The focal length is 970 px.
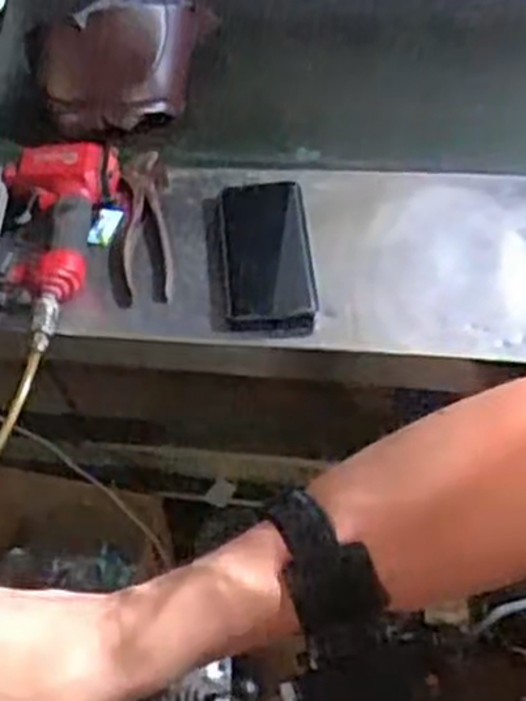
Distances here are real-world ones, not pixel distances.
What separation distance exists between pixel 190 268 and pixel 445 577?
1.573ft

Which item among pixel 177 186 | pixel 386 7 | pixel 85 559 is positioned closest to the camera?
pixel 177 186

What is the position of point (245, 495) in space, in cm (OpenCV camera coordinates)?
(-2.6, 20.2, 135.8)

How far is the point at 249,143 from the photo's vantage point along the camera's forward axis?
997 millimetres

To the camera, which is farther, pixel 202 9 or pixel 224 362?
pixel 202 9

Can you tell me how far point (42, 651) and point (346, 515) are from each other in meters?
0.143

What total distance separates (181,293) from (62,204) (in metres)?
0.141

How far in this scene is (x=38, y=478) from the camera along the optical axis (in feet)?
3.983

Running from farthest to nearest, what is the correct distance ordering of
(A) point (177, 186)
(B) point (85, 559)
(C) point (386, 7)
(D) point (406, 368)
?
(B) point (85, 559) → (C) point (386, 7) → (A) point (177, 186) → (D) point (406, 368)

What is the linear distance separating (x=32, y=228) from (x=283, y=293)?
0.247 metres

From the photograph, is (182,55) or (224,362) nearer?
(224,362)

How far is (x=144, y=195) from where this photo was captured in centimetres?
90.8

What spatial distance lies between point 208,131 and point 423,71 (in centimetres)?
24.2

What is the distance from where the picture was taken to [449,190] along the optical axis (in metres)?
0.876

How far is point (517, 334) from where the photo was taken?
0.796m

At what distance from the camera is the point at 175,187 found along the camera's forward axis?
0.914 metres

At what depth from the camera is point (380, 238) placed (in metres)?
0.854

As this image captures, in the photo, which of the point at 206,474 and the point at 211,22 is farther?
the point at 206,474

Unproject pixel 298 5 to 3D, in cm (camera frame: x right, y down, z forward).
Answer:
(3.8, -36.6, 103.0)

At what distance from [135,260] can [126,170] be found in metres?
0.106

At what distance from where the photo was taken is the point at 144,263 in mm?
869

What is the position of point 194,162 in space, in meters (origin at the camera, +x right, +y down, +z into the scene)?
(-0.067, -0.183, 0.939)

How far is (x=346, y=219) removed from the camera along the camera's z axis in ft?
2.833
